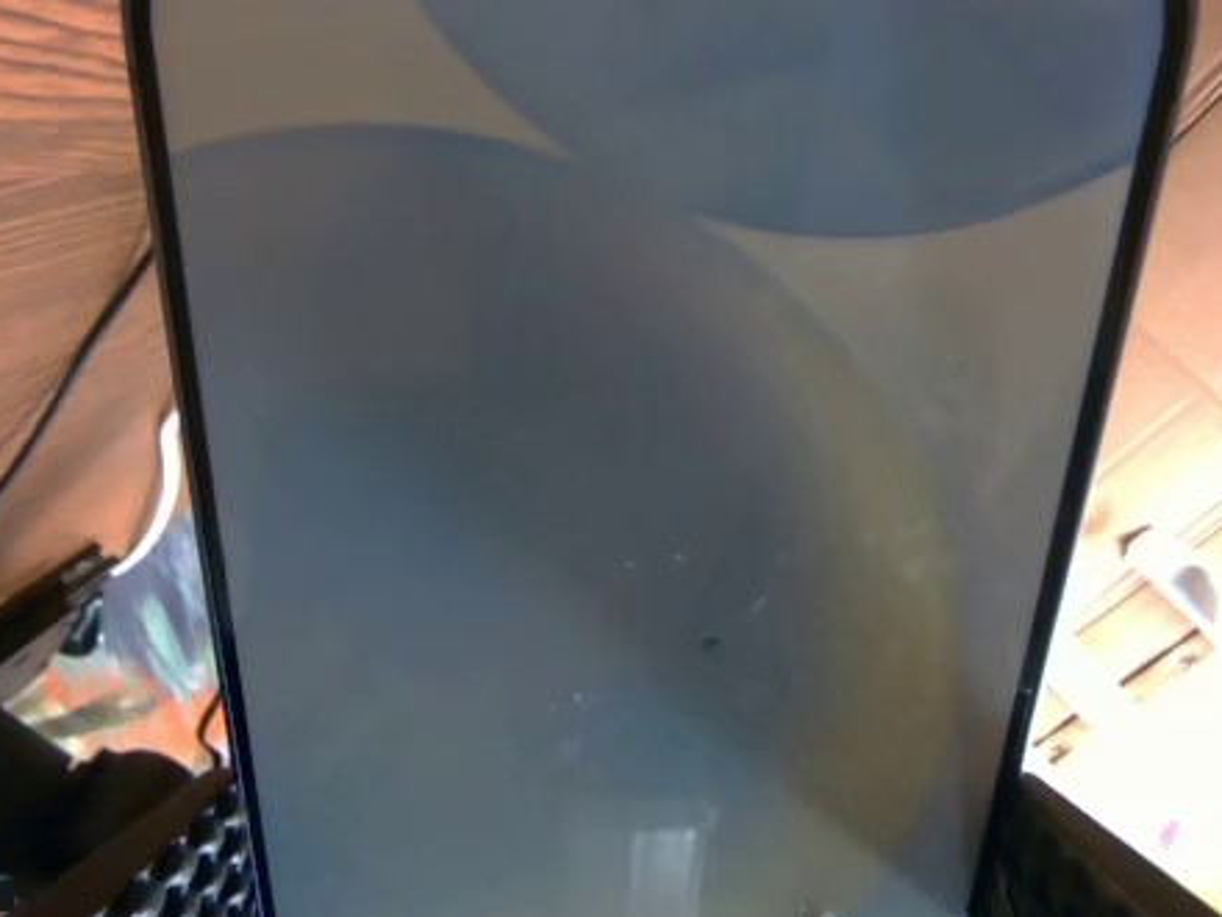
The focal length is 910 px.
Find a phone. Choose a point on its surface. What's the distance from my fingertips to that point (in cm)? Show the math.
Where the fingertips would meet: at (584, 821), depth ≈ 9.5 cm
Phone: at (651, 273), depth ≈ 7.0 cm
Forward = object depth - fingertip depth = 7.0 - 9.5 = -2.5 cm
Right of the fingertips ≈ 0.5 cm
Down from the fingertips ≈ -5.1 cm
Straight-line distance = √(forward² + right² + down²) = √((-2.5)² + 0.5² + (-5.1)²) = 5.7 cm
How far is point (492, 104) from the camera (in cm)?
6.6
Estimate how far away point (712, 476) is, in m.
0.075
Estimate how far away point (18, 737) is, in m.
0.438
